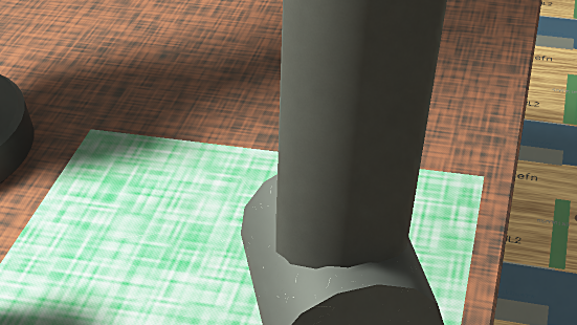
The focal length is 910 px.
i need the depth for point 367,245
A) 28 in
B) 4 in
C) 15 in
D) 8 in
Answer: C)
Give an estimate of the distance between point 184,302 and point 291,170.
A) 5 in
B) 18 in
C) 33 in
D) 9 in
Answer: D)
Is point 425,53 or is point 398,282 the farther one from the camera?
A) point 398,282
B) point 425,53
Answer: A)
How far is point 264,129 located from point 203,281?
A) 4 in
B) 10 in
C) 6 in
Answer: C)
